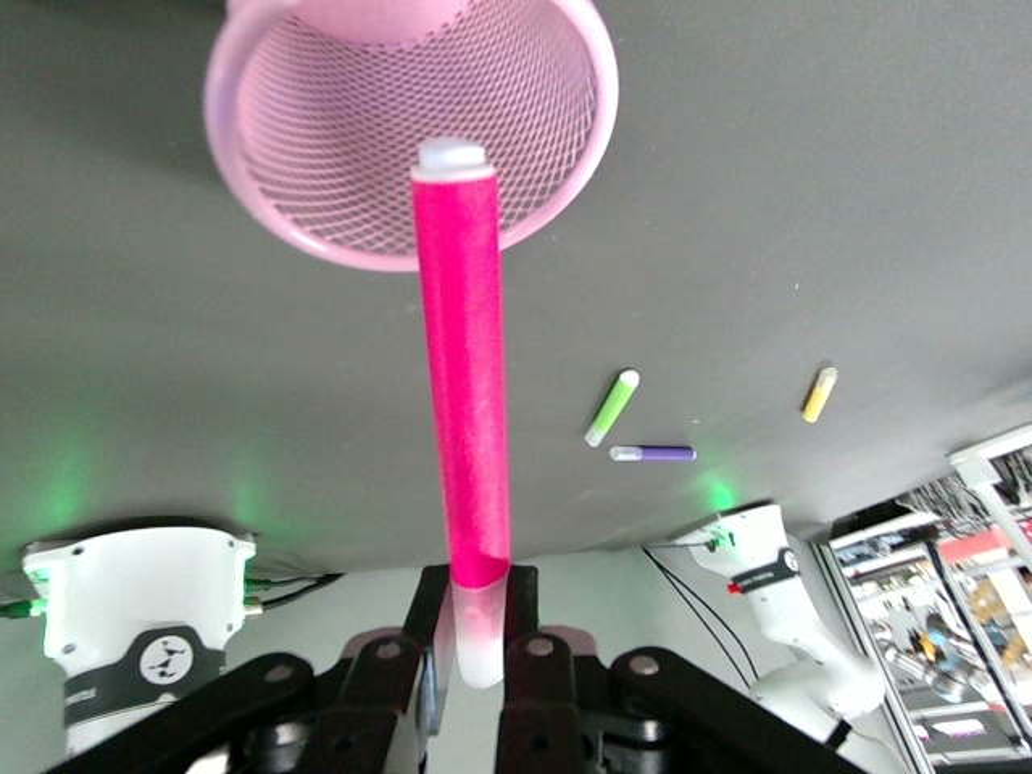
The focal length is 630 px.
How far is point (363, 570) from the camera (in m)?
0.91
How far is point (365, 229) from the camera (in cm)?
17.4
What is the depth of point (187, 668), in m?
0.51
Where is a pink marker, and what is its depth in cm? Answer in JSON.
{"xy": [453, 178], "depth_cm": 9.4}
